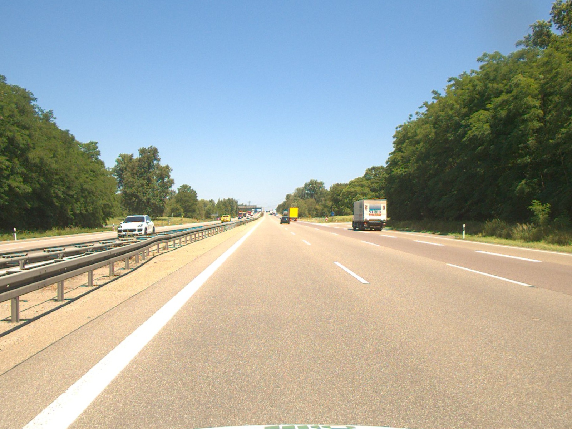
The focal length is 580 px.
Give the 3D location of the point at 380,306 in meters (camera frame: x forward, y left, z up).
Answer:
(9.86, -1.62, -1.50)

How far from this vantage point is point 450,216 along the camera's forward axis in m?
62.9

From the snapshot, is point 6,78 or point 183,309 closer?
point 183,309

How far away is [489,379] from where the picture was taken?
5.55m

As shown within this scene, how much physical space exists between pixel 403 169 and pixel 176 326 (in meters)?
73.9

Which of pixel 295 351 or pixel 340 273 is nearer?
pixel 295 351

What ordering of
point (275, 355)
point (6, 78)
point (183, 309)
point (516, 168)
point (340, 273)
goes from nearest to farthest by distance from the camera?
point (275, 355) < point (183, 309) < point (340, 273) < point (516, 168) < point (6, 78)

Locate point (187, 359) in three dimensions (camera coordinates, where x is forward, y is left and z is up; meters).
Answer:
(6.12, 1.04, -1.47)

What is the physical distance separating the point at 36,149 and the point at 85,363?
203ft

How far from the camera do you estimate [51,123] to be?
7300cm

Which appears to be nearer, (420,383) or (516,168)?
(420,383)

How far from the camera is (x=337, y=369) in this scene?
585 centimetres

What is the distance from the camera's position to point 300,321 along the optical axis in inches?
334

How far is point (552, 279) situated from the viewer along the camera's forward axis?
47.9ft

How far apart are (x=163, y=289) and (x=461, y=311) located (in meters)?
5.93

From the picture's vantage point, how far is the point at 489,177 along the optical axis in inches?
2196

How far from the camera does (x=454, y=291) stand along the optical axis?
12.2 m

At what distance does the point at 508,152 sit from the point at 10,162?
46327mm

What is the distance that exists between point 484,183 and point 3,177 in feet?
155

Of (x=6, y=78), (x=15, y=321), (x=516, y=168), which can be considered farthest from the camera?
(x=6, y=78)

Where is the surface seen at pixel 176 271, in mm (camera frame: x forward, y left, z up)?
(15816, 3010, -1493)

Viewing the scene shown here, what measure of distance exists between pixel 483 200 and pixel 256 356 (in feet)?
195

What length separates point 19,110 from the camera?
61.2 m
